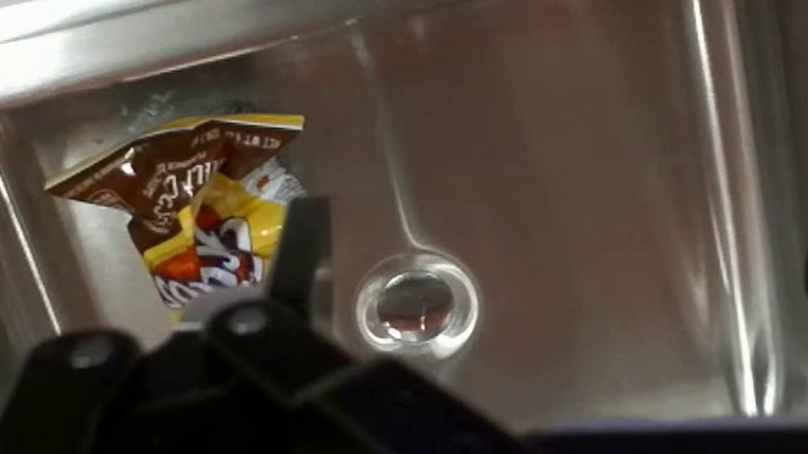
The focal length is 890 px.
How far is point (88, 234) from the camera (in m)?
0.46
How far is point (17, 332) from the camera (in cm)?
44.0
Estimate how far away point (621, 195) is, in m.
0.48
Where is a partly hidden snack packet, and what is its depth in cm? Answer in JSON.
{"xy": [195, 176], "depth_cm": 39.3}
